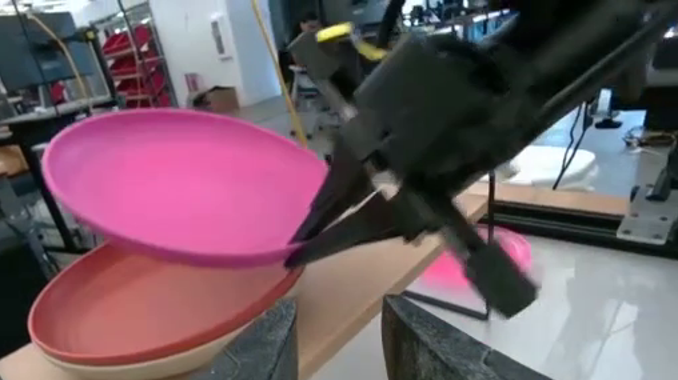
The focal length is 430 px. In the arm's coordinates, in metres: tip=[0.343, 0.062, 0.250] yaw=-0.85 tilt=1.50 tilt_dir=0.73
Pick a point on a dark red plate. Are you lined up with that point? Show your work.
Dark red plate: pixel (151, 307)
Going straight down, the gripper lands: below the picture
Offset right in the picture ≈ -0.128 m
Offset up in the picture ≈ 0.167 m
Picture right, in the arm's axes = (cos(yaw), sin(yaw)) = (cos(-0.85), sin(-0.85)) = (0.660, -0.751)
Picture up, in the arm's axes = (-sin(yaw), cos(yaw)) = (0.751, 0.660)
Move = offset right · picture right + offset up · picture up = -0.128 · (0.660, -0.751) + 0.167 · (0.751, 0.660) = (0.041, 0.206) m
New position = tip + move = (0.343, 0.062) + (0.041, 0.206) = (0.384, 0.268) m
Length of the move = √(0.041² + 0.206²) = 0.210 m
Lined up (within 0.02 m)? 0.210 ≥ 0.02, so no
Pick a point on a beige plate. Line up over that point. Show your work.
Beige plate: pixel (140, 372)
Going straight down, the gripper lands: below the picture
Offset right in the picture ≈ -0.112 m
Offset up in the picture ≈ 0.097 m
Picture right, in the arm's axes = (cos(yaw), sin(yaw)) = (cos(-0.85), sin(-0.85)) = (0.660, -0.751)
Picture up, in the arm's axes = (-sin(yaw), cos(yaw)) = (0.751, 0.660)
Move = offset right · picture right + offset up · picture up = -0.112 · (0.660, -0.751) + 0.097 · (0.751, 0.660) = (-0.001, 0.148) m
New position = tip + move = (0.343, 0.062) + (-0.001, 0.148) = (0.342, 0.210) m
Length of the move = √((-0.001)² + 0.148²) = 0.148 m
Already lined up (within 0.02 m)? 0.148 ≥ 0.02, so no
